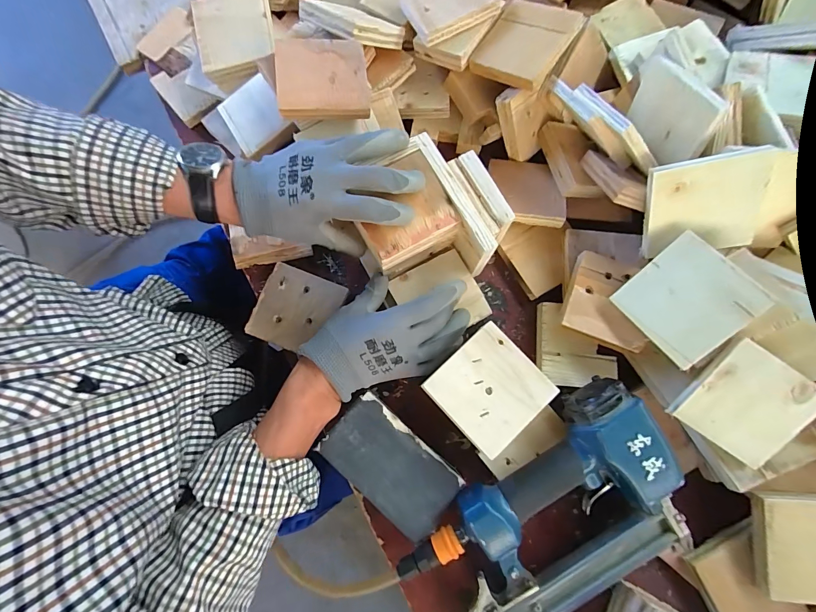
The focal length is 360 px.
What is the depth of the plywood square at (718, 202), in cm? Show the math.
Opposite edges: (643, 256), (777, 149)
Physical size: about 15.9 cm
Apparent size = sqrt((777 - 643)^2 + (256 - 149)^2) = 171 px
Depth = focal length * physical size / apparent size = 360 * 15.9 / 171 = 33.5 cm
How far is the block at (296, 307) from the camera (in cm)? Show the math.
Opposite edges: (310, 273), (275, 347)
Physical size: about 9.3 cm
Apparent size = sqrt((310 - 275)^2 + (347 - 273)^2) = 82 px
Depth = focal length * physical size / apparent size = 360 * 9.3 / 82 = 40.8 cm
